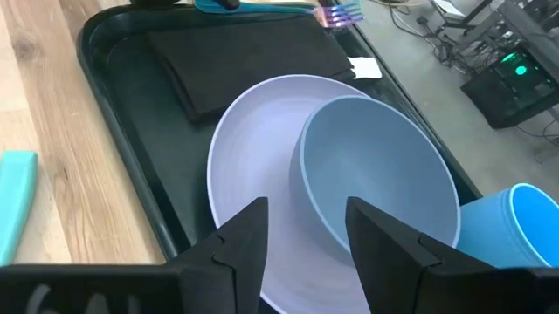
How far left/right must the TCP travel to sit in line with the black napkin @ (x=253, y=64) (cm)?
For the black napkin @ (x=253, y=64): 4.3 cm to the left.
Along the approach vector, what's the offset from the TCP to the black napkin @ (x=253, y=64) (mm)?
262 mm along the approach axis.
